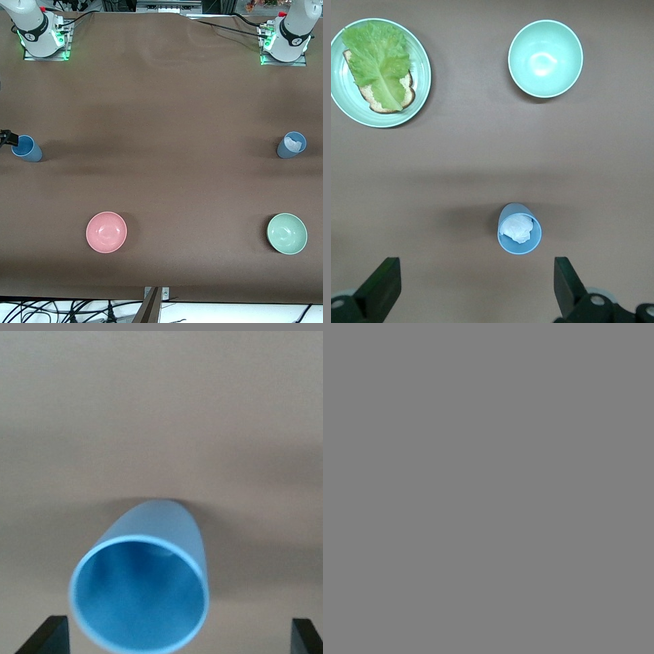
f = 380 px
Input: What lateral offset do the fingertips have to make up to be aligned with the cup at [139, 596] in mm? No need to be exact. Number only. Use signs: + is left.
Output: 37
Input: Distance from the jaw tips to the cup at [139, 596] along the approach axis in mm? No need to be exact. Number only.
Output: 101
